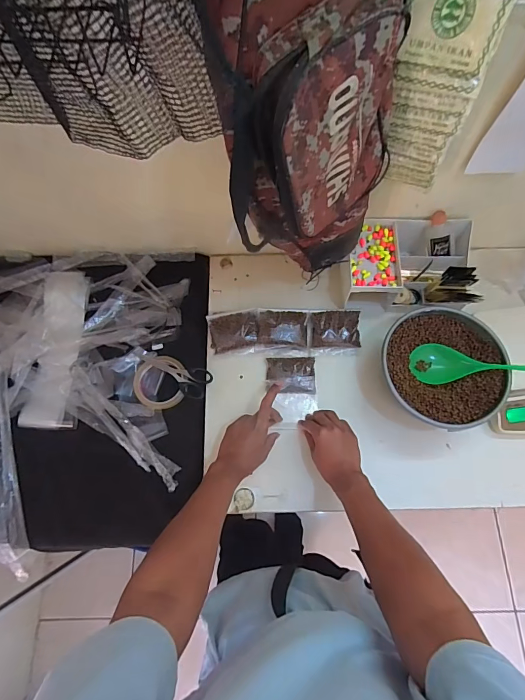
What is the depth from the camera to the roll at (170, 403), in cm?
68.4
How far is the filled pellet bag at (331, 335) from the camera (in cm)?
70.1
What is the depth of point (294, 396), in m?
0.668
